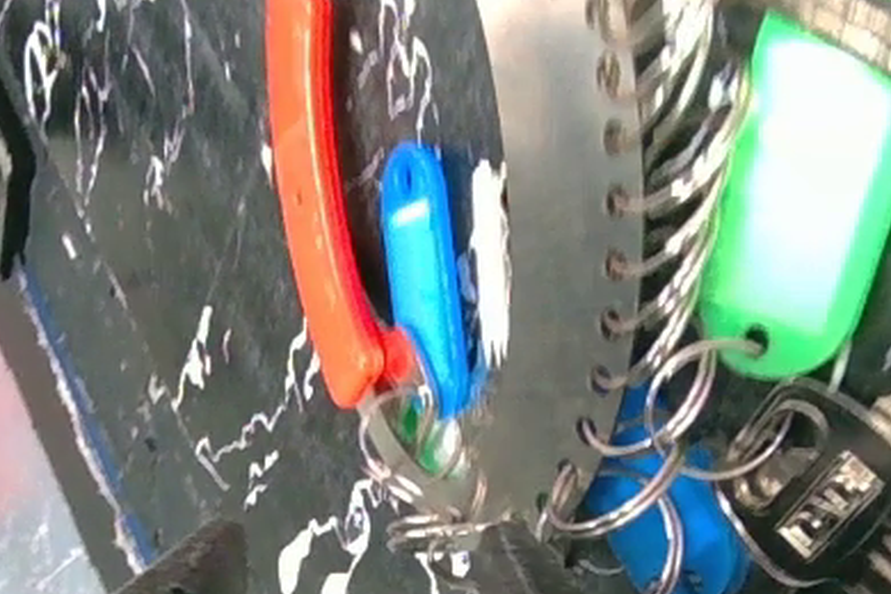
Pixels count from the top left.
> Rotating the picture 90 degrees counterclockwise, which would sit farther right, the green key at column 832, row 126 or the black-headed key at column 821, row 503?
the black-headed key
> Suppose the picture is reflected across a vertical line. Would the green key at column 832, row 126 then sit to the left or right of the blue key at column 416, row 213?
left
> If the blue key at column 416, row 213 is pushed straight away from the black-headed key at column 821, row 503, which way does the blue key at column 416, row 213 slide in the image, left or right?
left
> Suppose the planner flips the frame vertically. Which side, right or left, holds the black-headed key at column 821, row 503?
right
